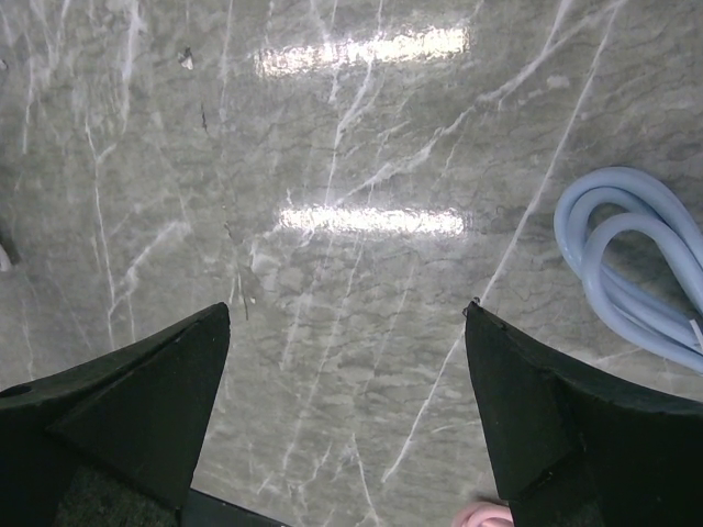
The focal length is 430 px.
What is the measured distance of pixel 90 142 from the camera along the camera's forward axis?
0.312 meters

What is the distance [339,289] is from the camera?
0.276 metres

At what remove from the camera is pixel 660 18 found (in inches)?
6.40

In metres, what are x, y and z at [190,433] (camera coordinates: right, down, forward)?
(-0.046, 0.047, 0.117)

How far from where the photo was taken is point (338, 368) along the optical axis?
0.304 metres

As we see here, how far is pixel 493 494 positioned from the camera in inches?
11.64

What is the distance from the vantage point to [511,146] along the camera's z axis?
0.202 m

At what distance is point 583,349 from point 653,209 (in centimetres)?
8.5

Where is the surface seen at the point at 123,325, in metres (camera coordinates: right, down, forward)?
(-0.215, 0.058, 0.390)

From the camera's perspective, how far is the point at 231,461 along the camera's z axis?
1.356ft

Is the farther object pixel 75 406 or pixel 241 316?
pixel 241 316

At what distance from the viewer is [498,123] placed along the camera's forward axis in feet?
0.657

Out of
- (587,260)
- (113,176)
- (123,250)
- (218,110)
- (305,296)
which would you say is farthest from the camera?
(123,250)

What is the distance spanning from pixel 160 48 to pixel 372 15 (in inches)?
5.37

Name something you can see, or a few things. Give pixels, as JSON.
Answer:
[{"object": "blue cable", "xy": [594, 268]}]

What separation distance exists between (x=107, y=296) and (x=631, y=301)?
15.58 inches

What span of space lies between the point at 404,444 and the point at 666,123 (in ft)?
0.819

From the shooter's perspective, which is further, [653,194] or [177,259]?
[177,259]
